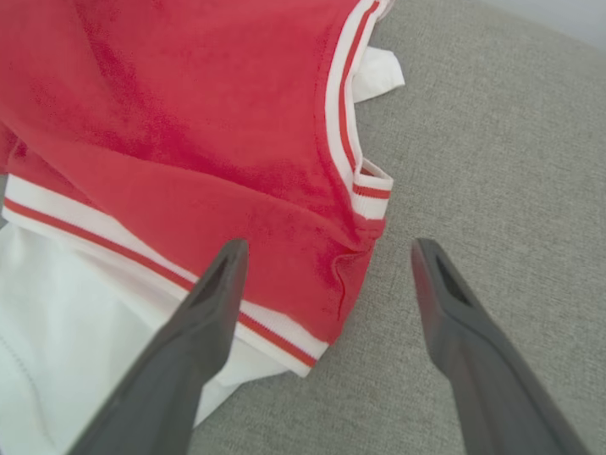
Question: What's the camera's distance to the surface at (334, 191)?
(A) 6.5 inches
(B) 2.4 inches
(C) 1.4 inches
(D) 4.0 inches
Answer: (A)

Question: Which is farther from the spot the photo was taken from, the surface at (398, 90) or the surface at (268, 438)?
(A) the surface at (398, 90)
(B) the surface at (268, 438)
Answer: (A)

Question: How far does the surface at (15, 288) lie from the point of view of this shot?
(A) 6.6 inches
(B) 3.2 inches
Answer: (A)

